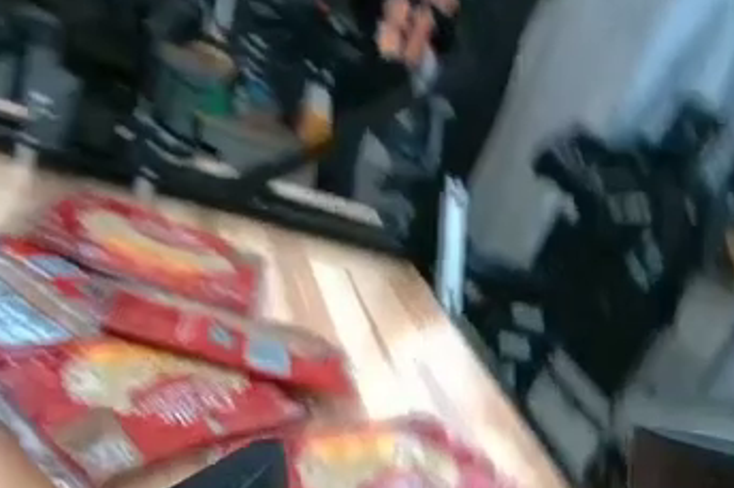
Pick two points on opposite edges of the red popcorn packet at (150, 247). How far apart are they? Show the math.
Physical size ≈ 17.2 cm
Edges: (43, 216), (262, 281)
Apparent size = sqrt((262 - 43)^2 + (281 - 216)^2) = 228 px
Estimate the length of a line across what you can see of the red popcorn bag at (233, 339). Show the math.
Physical size ≈ 17.2 cm
Edges: (107, 301), (348, 374)
Apparent size = sqrt((348 - 107)^2 + (374 - 301)^2) = 252 px
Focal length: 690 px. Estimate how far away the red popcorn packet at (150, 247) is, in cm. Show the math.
Depth = focal length * physical size / apparent size = 690 * 17.2 / 228 = 52.1 cm
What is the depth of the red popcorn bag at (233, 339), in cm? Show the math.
Depth = focal length * physical size / apparent size = 690 * 17.2 / 252 = 47.1 cm
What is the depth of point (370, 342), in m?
0.58
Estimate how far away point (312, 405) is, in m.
0.47
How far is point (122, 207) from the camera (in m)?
0.57
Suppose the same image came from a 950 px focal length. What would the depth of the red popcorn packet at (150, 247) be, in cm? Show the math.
Depth = focal length * physical size / apparent size = 950 * 17.2 / 228 = 71.7 cm
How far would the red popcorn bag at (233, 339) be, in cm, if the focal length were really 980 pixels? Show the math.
Depth = focal length * physical size / apparent size = 980 * 17.2 / 252 = 66.9 cm
